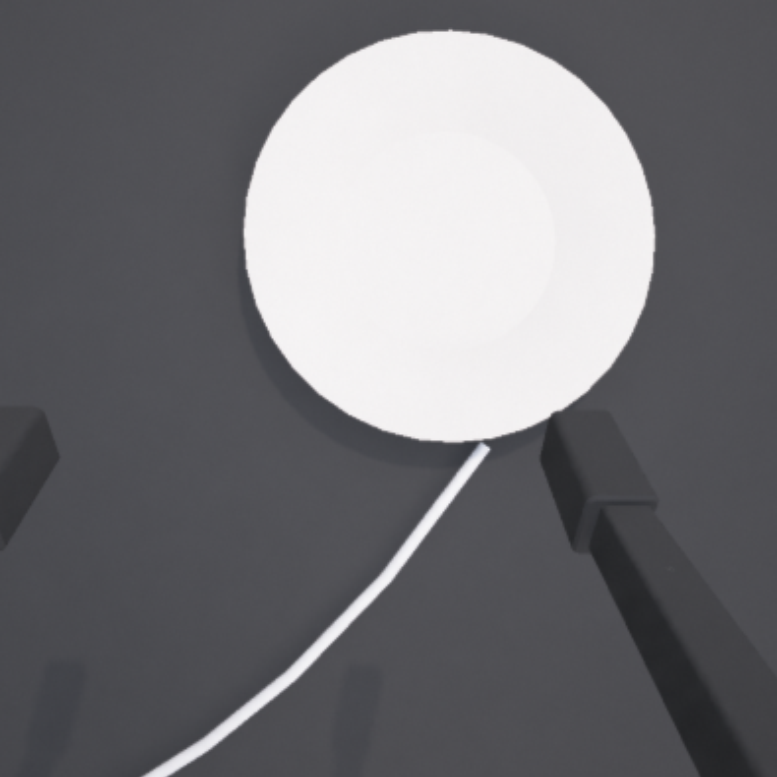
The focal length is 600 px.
Input: By how much should the gripper move forward to bring its tips level with the plate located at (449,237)? Answer in a sentence.
Output: The gripper's remaining advance to be level with the plate is 123 mm.
Input: By how much should the gripper move forward to bring its tips level with pixel (677,510)? Answer in a sentence.
Output: The gripper's remaining advance to be level with pixel (677,510) is 73 mm.
Input: By how much should the gripper move forward to bring its tips level with pixel (239,282)? Answer in a sentence.
Output: The gripper's remaining advance to be level with pixel (239,282) is 115 mm.
Input: Which way is pixel (239,282) from the gripper, left or right? Answer in a sentence.
Output: Relative to the end effector, pixel (239,282) falls on the left.
Input: Tell me whether the plate sits left of the fingers. Answer yes or no.
Output: No
Input: In order to align with pixel (677,510), should the arm translate left or right? Answer in a sentence.
Output: Pixel (677,510) is positioned to the gripper's right.
